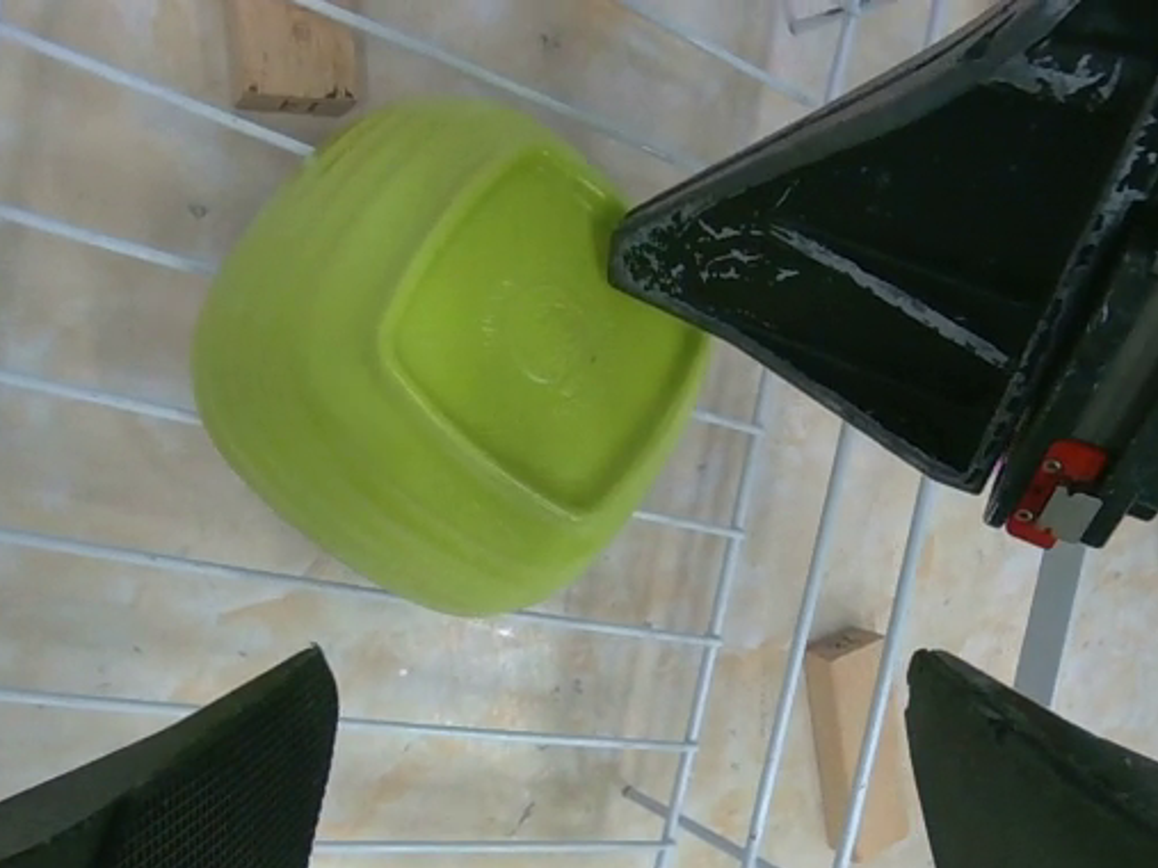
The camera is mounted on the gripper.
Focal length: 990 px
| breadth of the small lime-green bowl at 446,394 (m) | 0.09 |
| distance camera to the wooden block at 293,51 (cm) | 21 |
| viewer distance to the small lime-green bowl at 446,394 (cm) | 18 |
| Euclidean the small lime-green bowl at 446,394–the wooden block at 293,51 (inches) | 4 |
